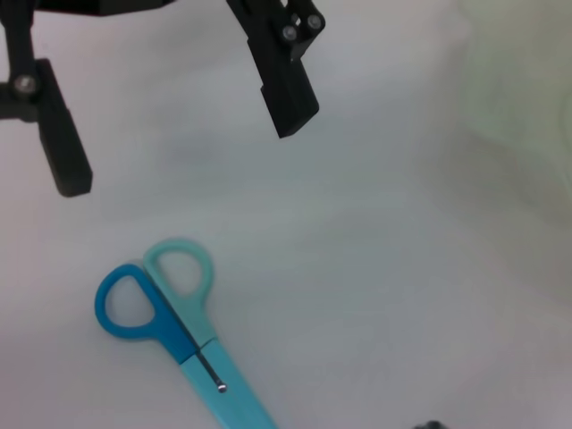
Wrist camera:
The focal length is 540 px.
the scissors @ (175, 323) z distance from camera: 23.1 cm
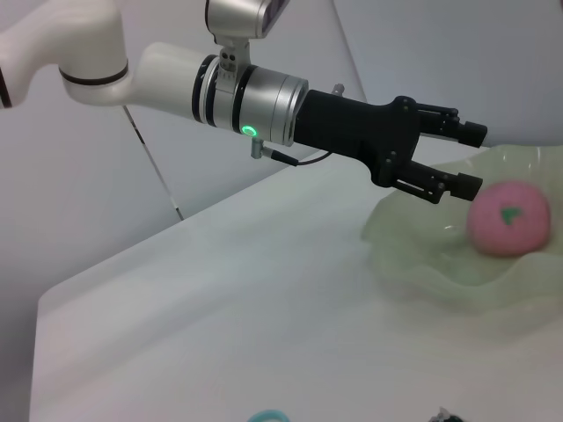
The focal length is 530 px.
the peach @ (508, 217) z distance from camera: 45.3 cm
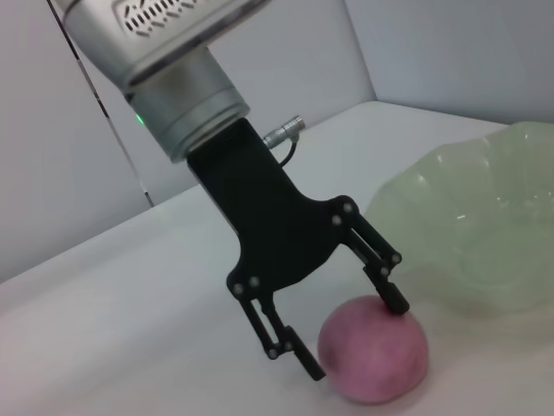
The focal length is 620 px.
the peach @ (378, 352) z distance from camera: 36.4 cm
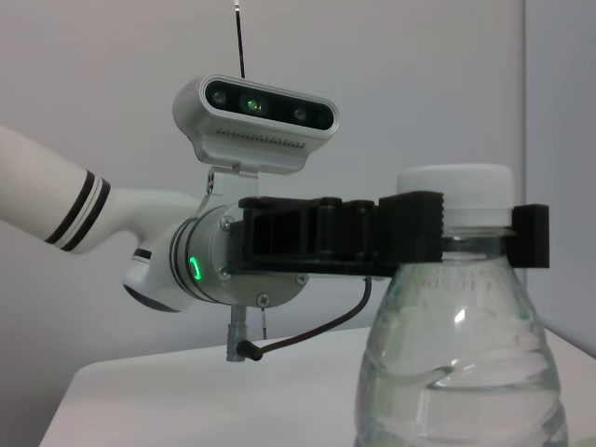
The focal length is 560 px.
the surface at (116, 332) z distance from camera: 73.9 cm
